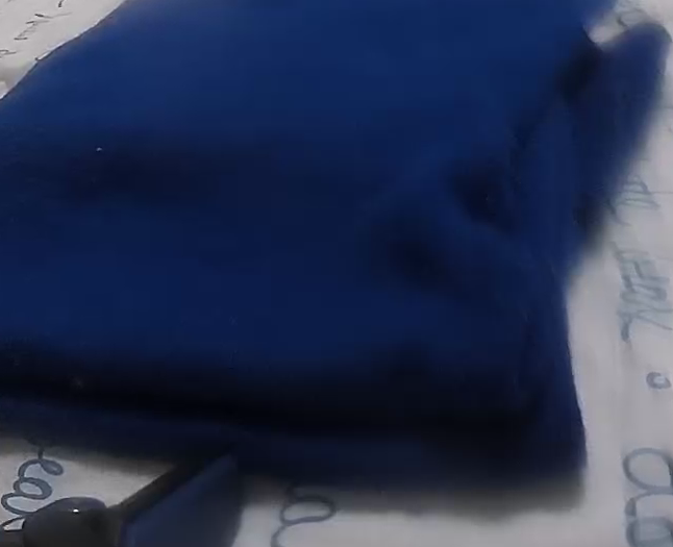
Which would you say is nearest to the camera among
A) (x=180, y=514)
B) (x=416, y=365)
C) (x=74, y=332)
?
(x=180, y=514)

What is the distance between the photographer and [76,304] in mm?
163

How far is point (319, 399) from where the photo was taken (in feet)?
0.450

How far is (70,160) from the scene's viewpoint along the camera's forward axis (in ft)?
0.645

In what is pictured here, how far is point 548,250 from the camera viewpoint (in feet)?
0.530

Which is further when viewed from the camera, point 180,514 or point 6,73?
point 6,73

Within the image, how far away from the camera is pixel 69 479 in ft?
0.490

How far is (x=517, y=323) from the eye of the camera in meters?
0.132

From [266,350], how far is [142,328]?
0.029m

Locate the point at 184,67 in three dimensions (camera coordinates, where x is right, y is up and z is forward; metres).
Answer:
(-0.052, 0.067, 0.249)

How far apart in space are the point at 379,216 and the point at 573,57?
0.098 metres

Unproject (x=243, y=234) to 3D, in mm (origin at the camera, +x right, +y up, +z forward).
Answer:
(-21, 8, 170)

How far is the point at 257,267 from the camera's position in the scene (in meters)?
0.162

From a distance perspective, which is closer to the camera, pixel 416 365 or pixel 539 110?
pixel 416 365

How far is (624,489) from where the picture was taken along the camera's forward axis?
130 mm

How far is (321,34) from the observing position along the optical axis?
10.39 inches

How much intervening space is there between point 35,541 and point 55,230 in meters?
0.116

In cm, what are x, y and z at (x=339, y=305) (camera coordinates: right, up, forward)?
(0.0, -0.6, 14.7)

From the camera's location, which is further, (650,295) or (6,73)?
(6,73)

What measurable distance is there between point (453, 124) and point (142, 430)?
3.92 inches

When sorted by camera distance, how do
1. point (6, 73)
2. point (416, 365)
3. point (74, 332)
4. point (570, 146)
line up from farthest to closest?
1. point (6, 73)
2. point (570, 146)
3. point (74, 332)
4. point (416, 365)

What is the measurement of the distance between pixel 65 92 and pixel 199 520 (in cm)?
17.0

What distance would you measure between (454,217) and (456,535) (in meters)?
0.062
